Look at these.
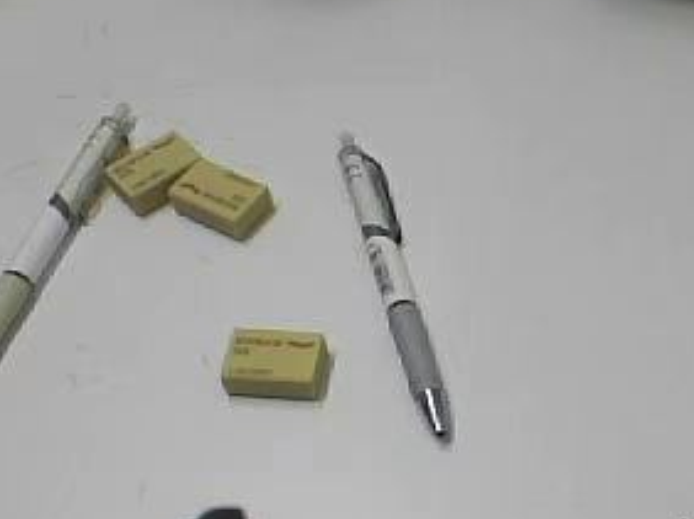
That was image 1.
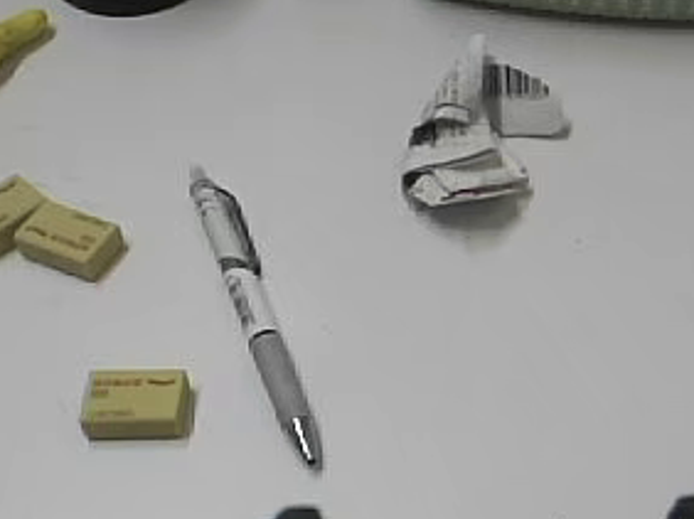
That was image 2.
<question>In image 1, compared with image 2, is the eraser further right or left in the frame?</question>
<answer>Right.</answer>
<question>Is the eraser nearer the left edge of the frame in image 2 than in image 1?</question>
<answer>Yes.</answer>
